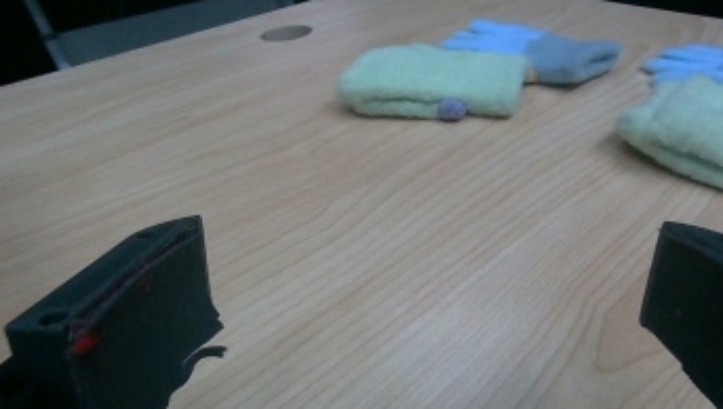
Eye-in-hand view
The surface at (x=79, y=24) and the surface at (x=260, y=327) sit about 161.4 cm from each other.
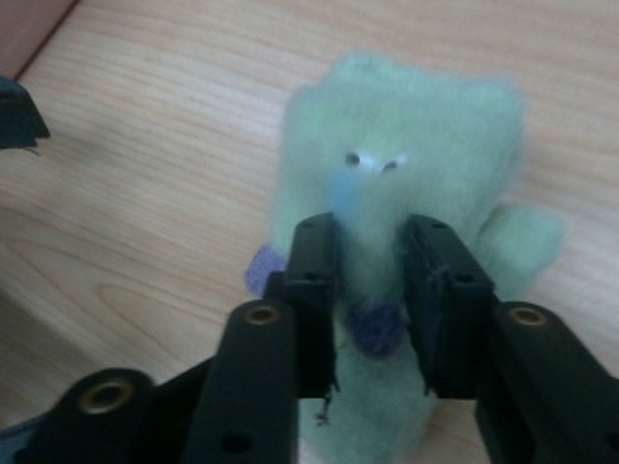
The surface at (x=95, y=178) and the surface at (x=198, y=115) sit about 5.2 cm from each other.
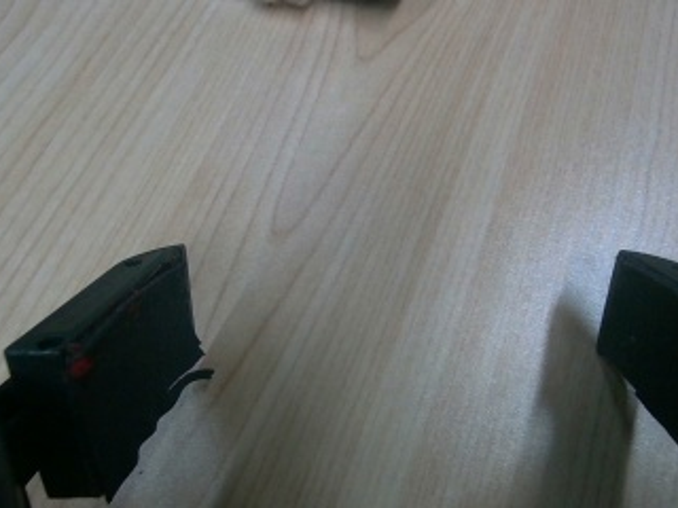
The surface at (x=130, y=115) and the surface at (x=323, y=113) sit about 5.5 cm from each other.
